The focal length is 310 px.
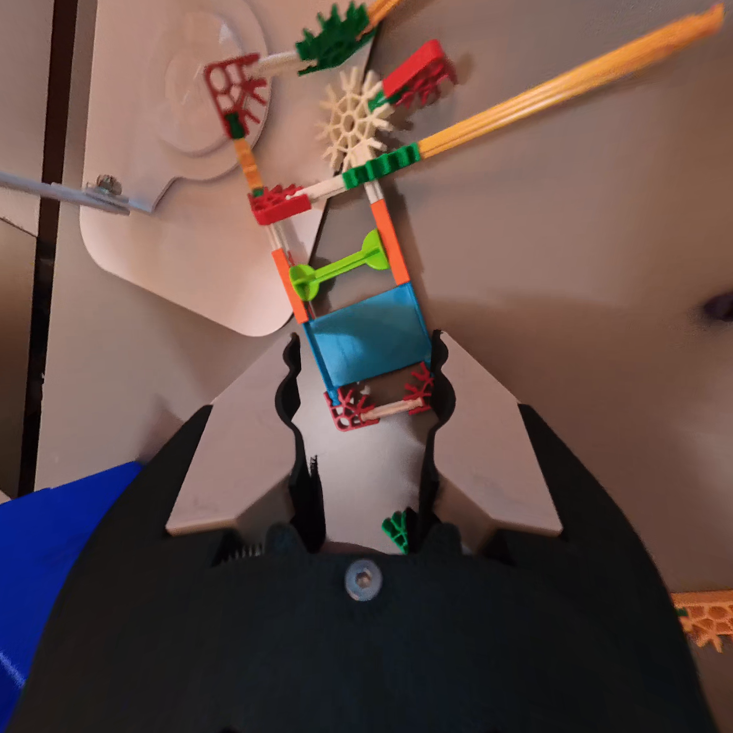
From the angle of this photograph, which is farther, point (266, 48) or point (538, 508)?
point (266, 48)

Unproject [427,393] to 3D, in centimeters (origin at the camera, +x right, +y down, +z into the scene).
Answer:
(3.1, 1.3, 15.3)

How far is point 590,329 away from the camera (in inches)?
5.21

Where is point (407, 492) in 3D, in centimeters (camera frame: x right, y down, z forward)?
(2.3, 7.0, 17.1)

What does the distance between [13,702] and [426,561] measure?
15.52 inches

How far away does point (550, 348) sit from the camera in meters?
0.138

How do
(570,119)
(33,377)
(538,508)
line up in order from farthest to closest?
(33,377)
(570,119)
(538,508)

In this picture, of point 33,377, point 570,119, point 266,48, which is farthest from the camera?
point 33,377

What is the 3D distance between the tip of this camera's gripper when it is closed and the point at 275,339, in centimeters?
6.1

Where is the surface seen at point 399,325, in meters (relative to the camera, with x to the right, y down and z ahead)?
(0.016, -0.020, 0.151)

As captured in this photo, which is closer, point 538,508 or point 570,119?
point 538,508

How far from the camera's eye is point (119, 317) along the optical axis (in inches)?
8.41

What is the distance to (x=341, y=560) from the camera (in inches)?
2.02

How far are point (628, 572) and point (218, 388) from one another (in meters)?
0.204

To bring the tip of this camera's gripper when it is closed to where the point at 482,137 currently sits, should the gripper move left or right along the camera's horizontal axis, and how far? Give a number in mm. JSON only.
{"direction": "right", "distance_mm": 50}

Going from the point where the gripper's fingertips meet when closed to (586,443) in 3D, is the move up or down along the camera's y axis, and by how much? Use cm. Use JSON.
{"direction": "down", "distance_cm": 5.0}

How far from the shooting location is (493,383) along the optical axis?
0.099 meters

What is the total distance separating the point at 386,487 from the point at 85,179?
0.884 feet

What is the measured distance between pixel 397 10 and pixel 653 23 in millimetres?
98

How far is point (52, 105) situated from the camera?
19.9 cm

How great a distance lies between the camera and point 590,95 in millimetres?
119

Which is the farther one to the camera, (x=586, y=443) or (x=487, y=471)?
(x=586, y=443)

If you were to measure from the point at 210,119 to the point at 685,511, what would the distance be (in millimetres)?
288

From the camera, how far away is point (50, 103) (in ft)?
0.656

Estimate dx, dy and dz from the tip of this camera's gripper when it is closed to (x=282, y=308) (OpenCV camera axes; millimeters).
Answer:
(-47, -17, 21)

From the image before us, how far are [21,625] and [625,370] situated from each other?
281 millimetres

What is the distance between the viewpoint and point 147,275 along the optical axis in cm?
19.6
